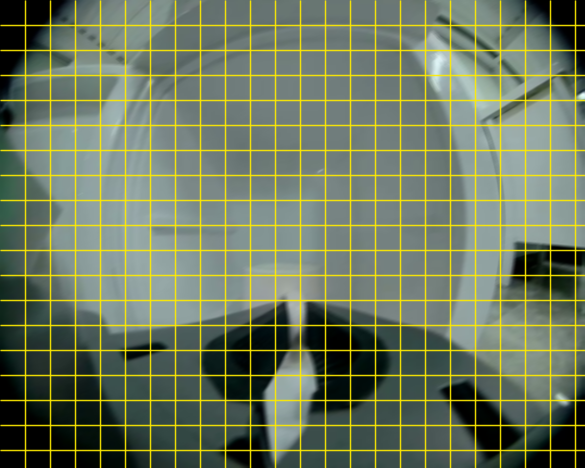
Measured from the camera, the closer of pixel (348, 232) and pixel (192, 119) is pixel (192, 119).
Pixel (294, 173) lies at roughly 0.22 m from the camera.
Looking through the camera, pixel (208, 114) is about 0.14 m away.
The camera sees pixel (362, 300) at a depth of 0.20 m.
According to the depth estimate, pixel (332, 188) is 0.21 m from the camera.
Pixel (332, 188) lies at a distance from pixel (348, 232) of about 0.07 m.
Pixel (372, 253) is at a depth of 0.19 m.
